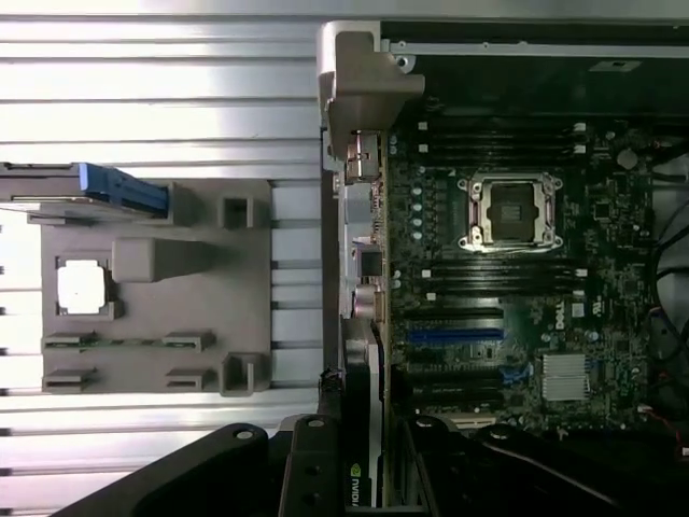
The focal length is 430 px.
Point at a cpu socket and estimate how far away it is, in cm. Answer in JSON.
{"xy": [510, 204], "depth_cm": 40.0}
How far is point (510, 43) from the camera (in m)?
0.251
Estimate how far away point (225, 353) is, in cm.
41.1
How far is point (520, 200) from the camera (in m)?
0.400
